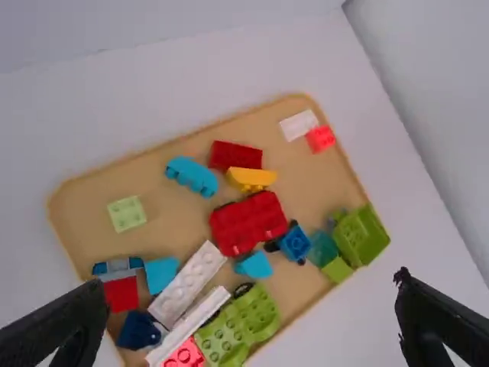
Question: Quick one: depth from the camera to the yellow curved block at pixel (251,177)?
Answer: 36.3cm

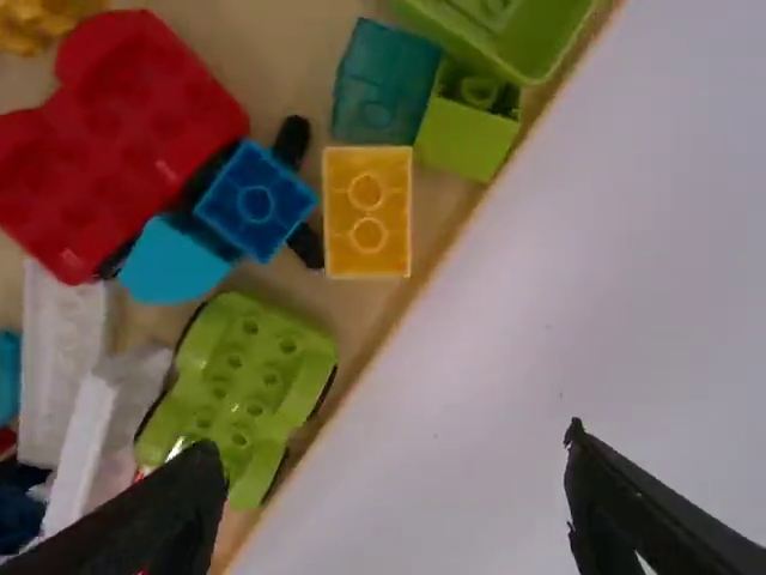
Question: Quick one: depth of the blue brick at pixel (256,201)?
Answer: 17.0cm

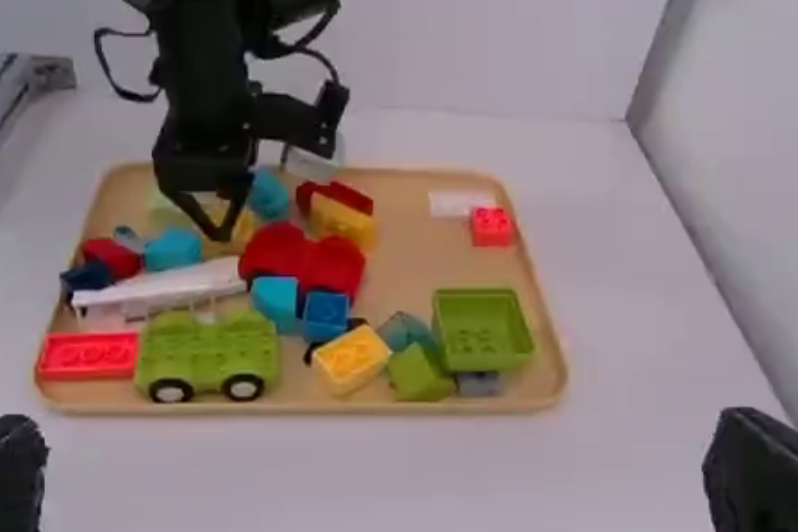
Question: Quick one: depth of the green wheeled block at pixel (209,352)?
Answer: 48.4cm

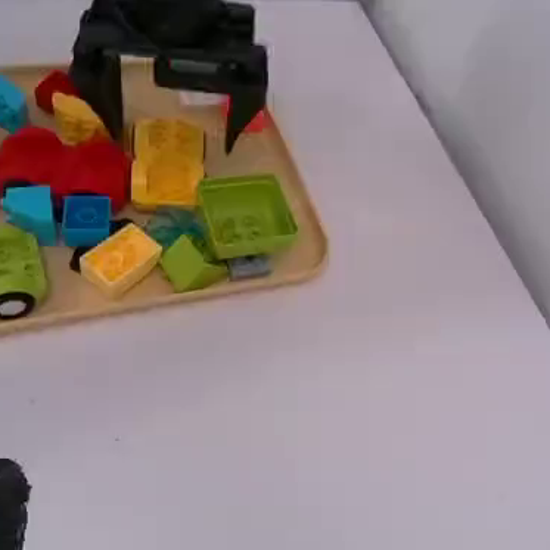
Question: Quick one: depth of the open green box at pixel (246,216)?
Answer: 44.3cm

